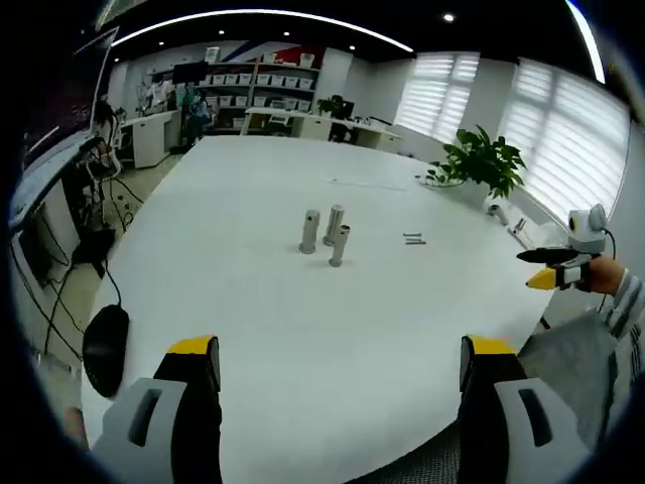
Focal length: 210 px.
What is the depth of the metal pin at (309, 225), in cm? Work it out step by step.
Real size ≈ 6.2 cm
Endpoints: (306, 253), (312, 209)
Apparent size = sqrt((312 - 306)^2 + (253 - 209)^2) = 44 px
Depth = focal length * real size / apparent size = 210 * 6.2 / 44 = 29.6 cm
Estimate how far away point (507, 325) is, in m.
0.27
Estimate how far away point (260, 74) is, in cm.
302.7
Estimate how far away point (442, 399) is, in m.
0.16
